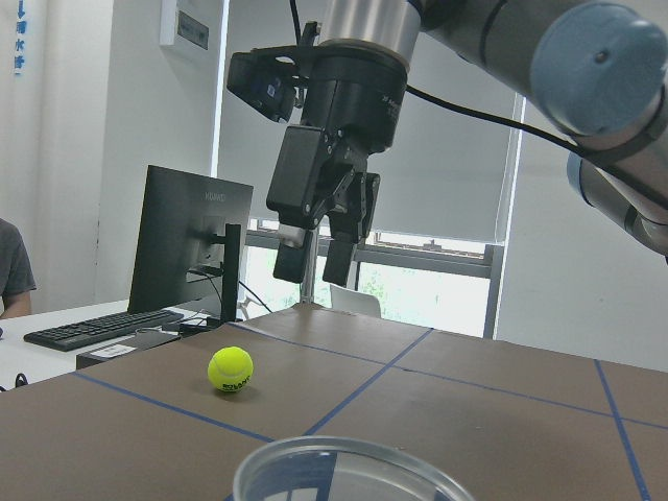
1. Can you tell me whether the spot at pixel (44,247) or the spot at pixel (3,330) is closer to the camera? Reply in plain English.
Between the spot at pixel (44,247) and the spot at pixel (3,330), the lens is nearest to the spot at pixel (3,330).
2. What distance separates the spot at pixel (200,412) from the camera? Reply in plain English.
The range from the camera to the spot at pixel (200,412) is 0.66 m.
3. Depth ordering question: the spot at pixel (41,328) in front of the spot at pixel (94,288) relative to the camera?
yes
